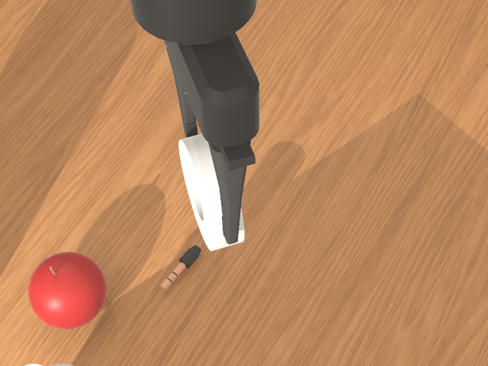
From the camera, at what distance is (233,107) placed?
1.126ft

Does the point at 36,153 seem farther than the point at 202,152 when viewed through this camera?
Yes

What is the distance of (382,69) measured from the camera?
85.0 cm

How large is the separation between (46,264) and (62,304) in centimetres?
3.9

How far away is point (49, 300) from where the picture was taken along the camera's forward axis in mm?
696

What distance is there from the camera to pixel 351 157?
794 millimetres

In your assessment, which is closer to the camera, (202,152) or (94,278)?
(202,152)

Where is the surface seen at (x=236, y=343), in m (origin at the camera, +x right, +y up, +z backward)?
(-0.006, -0.138, -0.705)

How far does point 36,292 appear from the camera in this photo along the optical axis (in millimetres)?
702

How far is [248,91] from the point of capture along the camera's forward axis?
0.344m

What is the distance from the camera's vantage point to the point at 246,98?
0.343 m

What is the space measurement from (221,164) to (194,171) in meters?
0.080

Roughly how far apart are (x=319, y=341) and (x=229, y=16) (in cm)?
40.7

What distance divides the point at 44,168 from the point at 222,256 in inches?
8.94

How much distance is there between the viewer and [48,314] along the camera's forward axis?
0.701 meters

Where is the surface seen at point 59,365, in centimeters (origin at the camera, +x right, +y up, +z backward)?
(-13.6, -13.5, -60.6)

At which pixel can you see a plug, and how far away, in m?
(184,262), 0.747 m

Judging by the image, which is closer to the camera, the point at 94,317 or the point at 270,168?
the point at 94,317
